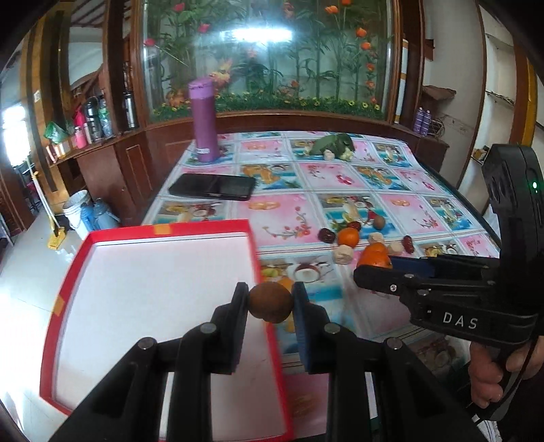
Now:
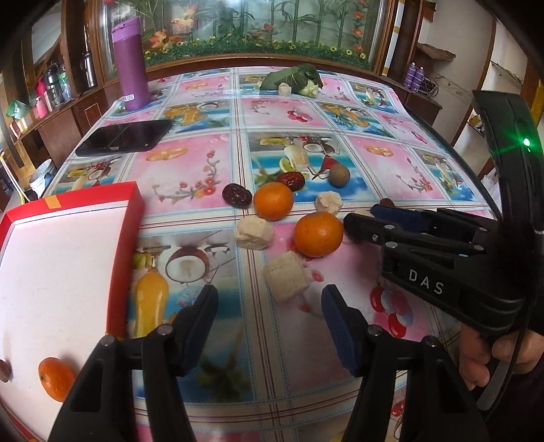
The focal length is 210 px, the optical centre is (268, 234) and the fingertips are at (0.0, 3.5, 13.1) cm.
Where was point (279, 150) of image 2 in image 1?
[340, 207]
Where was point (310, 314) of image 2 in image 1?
[379, 296]
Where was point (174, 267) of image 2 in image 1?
[299, 274]
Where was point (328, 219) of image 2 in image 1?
[380, 246]
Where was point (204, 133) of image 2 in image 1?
[285, 192]
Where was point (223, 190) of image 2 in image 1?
[318, 232]
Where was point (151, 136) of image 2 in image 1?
[246, 191]
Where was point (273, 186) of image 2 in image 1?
[349, 230]
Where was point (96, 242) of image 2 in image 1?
[230, 261]
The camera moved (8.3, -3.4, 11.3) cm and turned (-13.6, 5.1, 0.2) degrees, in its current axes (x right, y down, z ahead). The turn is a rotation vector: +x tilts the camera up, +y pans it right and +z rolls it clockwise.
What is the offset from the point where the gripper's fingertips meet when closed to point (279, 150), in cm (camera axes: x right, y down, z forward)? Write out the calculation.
Match in image 1: (340, 207)
Lens distortion: too large to triangulate
Depth by eye ≈ 22.8 cm
Right of the camera ≈ 1.3 cm
Down from the camera ≈ -9.7 cm
From the fingertips = (right, down, depth) - fingertips = (1.3, -9.7, 22.8) - (0.0, 3.5, 13.1) = (1.3, -13.2, 9.7) cm
Would closing now pinch that exact spot? no
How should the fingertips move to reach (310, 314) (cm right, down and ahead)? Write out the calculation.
Match in image 1: (379, 296)
Lens distortion: too large to triangulate
Depth by eye ≈ 12.9 cm
Right of the camera ≈ 2.8 cm
Down from the camera ≈ 5.3 cm
From the fingertips = (right, down, depth) - fingertips = (2.8, 5.3, 12.9) - (0.0, 3.5, 13.1) = (2.8, 1.8, -0.2) cm
Would closing now pinch that exact spot? maybe
